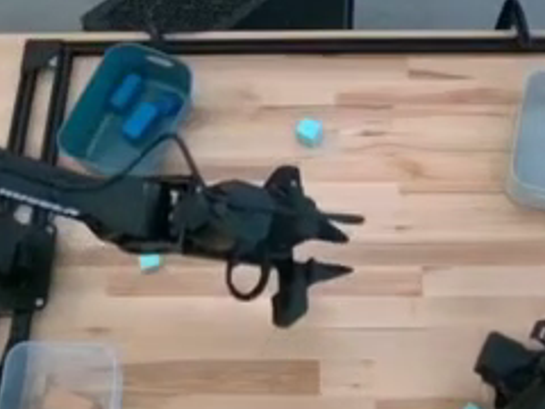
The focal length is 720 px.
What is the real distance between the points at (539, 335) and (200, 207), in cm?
48.1
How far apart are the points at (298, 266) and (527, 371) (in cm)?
30.2
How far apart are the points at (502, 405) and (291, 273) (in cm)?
32.6
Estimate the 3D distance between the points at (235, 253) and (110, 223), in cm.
13.9
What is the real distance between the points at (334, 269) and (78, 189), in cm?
30.1
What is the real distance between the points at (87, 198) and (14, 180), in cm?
7.0
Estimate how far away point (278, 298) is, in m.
0.79
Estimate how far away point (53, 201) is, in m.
0.70
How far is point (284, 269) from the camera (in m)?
0.81
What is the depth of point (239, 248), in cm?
78.4
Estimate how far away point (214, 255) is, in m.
0.78
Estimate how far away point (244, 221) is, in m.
0.71
